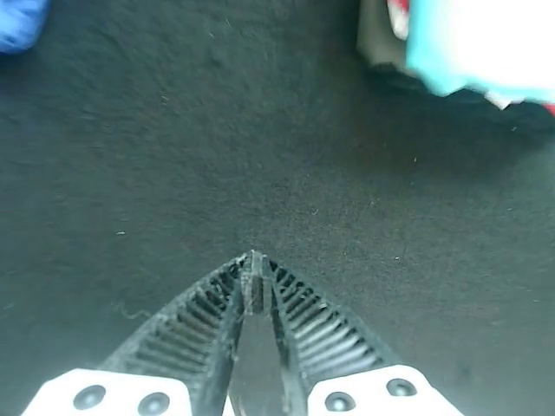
Which one is farther, camera-wise: the point at column 471, row 232 or the turquoise shirt at column 486, row 43?
A: the point at column 471, row 232 B: the turquoise shirt at column 486, row 43
A: the point at column 471, row 232
I need to know which is nearer the camera, the blue shirt at column 18, row 21 or the point at column 153, row 404.
A: the blue shirt at column 18, row 21 B: the point at column 153, row 404
B: the point at column 153, row 404
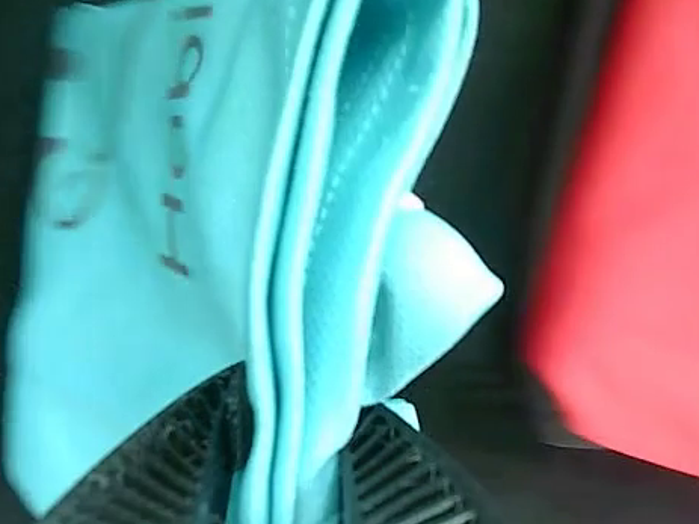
Which one is farther, camera-wise: the point at column 218, row 385 or the point at column 532, row 110?
A: the point at column 218, row 385 B: the point at column 532, row 110
B: the point at column 532, row 110
